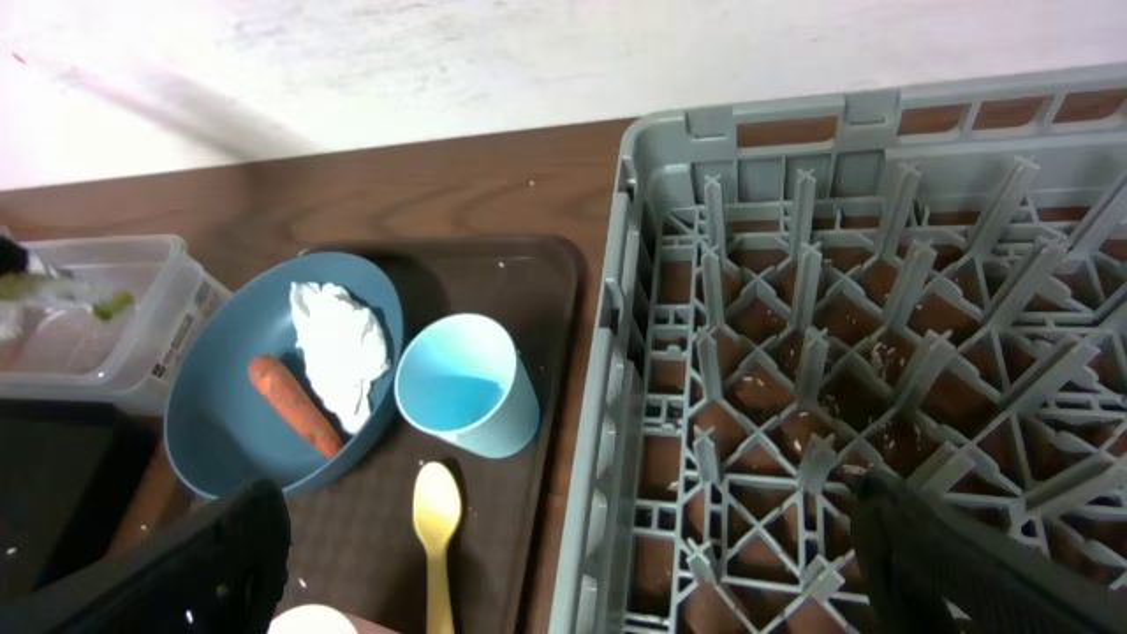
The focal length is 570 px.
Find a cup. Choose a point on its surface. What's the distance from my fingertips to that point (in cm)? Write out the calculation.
Where the fingertips would meet: at (556, 524), depth ≈ 9.5 cm
Cup: at (469, 388), depth ≈ 38.9 cm
Ahead = object depth − fingertip depth = 38.9 − 9.5 = 29.4 cm
Right of the fingertips ≈ -6.0 cm
Down from the fingertips ≈ 1.5 cm
Total distance = √(ahead² + right² + down²) = √(29.4² + (-6.0)² + 1.5²) = 30.0 cm
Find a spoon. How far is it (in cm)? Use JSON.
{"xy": [434, 518], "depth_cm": 37.3}
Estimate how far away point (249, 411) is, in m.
0.464
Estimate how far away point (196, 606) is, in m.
0.074
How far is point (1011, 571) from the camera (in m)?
0.067
